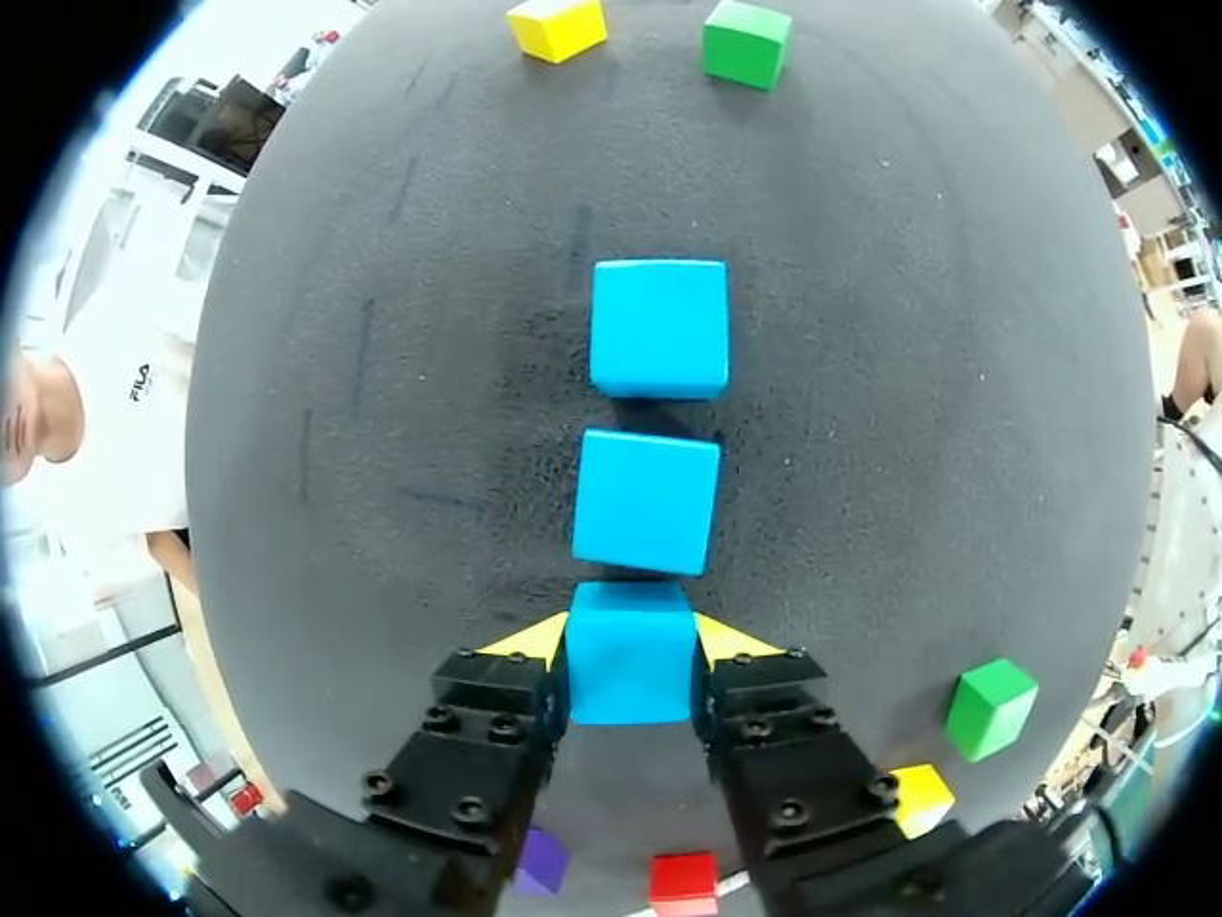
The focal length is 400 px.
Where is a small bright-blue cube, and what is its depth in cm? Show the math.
Position in the image: (659, 329)
Edges: (592, 329), (728, 329)
Size in the image = 728 - 592 = 136 px
Physical size: about 3.1 cm
Depth = focal length * physical size / size in the image = 400 * 3.1 / 136 = 9.1 cm
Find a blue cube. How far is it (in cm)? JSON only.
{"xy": [631, 639], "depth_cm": 8.9}
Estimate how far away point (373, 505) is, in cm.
12.9
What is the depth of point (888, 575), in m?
0.11
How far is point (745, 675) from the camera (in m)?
0.07
